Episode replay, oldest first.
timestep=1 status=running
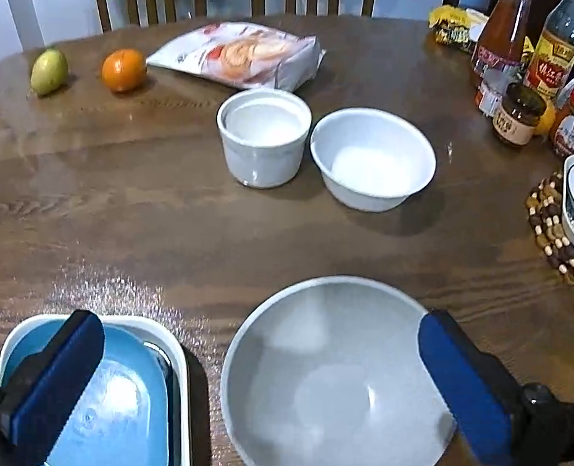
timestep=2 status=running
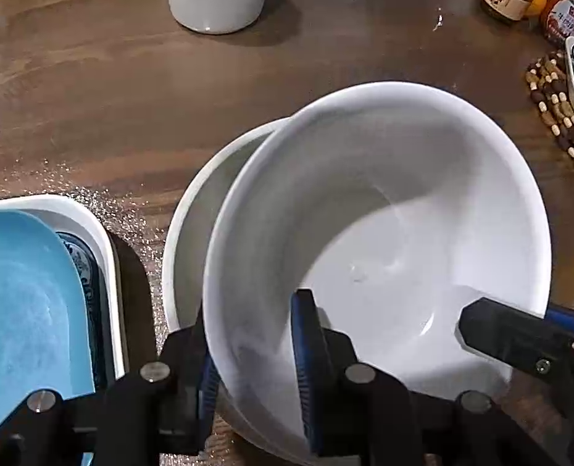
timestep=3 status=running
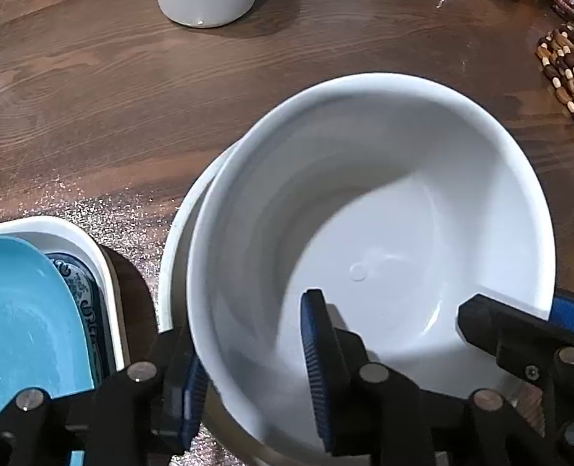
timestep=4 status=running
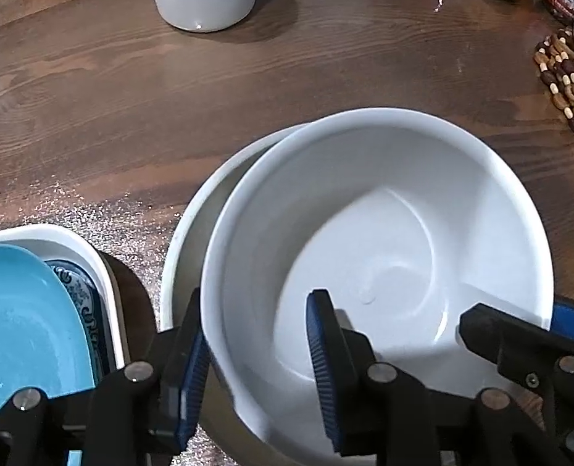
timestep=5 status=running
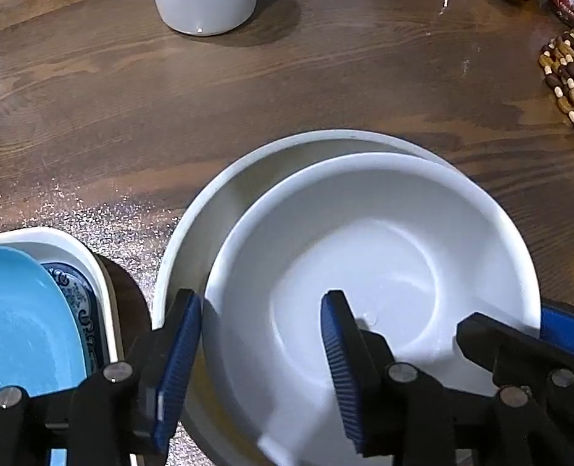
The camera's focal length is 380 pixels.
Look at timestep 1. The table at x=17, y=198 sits 33.5 cm from the camera.
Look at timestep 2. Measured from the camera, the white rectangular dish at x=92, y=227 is 15.8 cm away.
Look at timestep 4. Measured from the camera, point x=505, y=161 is 22.8 cm away.
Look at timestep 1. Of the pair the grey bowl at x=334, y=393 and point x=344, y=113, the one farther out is point x=344, y=113.
